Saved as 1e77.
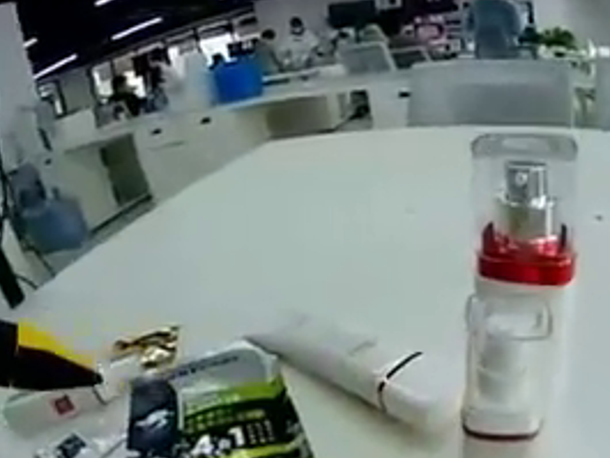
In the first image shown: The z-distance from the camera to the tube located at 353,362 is 0.284 metres.
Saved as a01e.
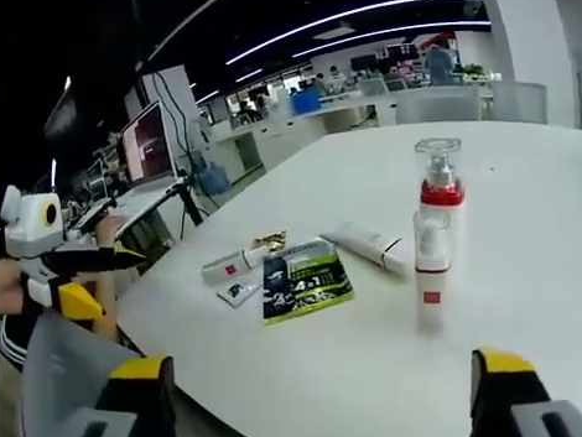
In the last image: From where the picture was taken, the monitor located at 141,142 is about 0.710 metres away.
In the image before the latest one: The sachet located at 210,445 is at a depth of 0.270 metres.
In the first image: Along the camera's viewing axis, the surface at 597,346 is 0.289 metres out.
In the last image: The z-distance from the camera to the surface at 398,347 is 0.211 metres.
